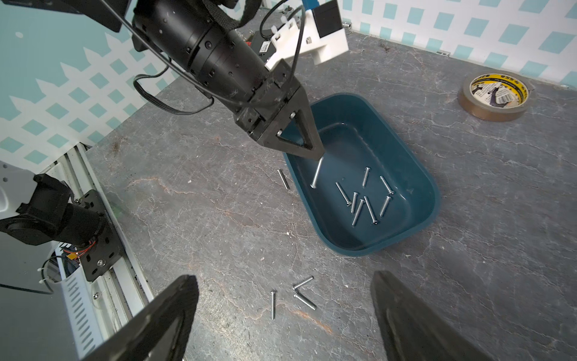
To get my fingers lined up with the screw at pixel (369, 207), which way and how far do I move sideways? Reply in plain English. It's 13.4 cm to the right.
How far must the jaws travel forward to reach the level of the screw at pixel (369, 207)? Reply in plain English. It's 20.5 cm.
